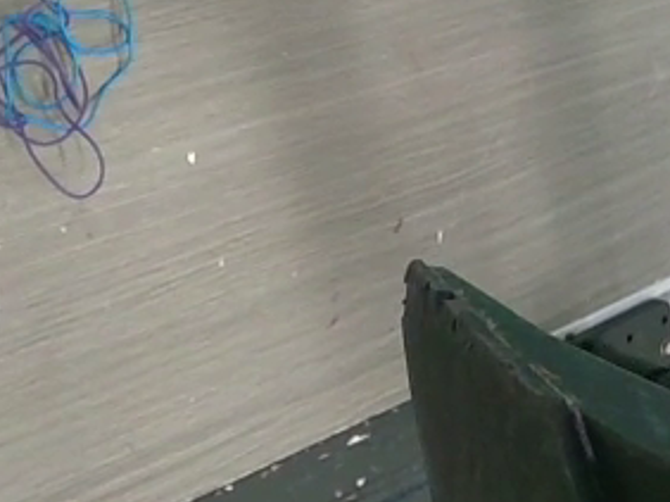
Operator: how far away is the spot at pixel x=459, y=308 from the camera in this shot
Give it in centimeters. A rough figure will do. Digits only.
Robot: 12
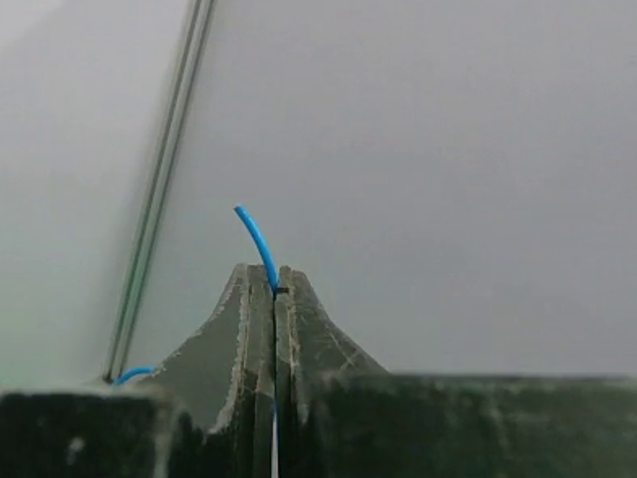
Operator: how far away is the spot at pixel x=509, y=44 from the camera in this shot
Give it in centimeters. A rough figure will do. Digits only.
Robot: 80
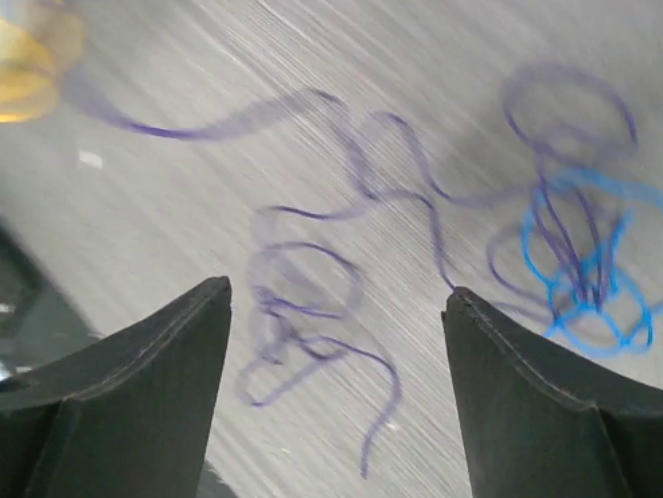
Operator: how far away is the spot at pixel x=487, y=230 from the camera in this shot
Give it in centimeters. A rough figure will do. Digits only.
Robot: 27
